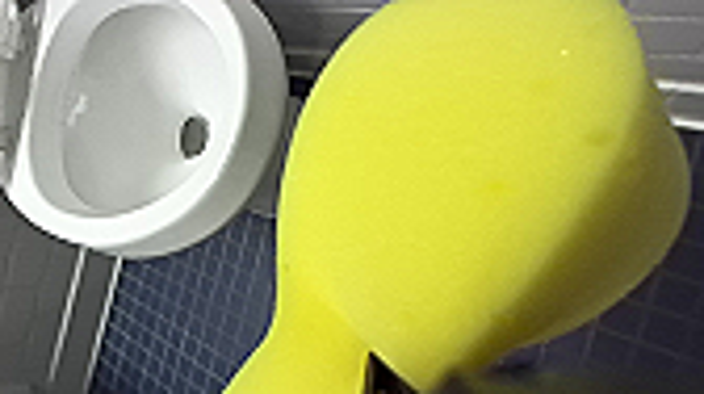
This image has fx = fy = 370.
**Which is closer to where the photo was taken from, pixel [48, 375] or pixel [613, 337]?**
pixel [613, 337]

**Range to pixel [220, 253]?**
88.5 cm

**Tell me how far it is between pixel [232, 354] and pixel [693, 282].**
85.2 cm

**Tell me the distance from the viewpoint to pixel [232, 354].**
84.2 cm

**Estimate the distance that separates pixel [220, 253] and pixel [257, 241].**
11.8 cm

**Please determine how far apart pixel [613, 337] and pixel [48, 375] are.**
133.3 cm

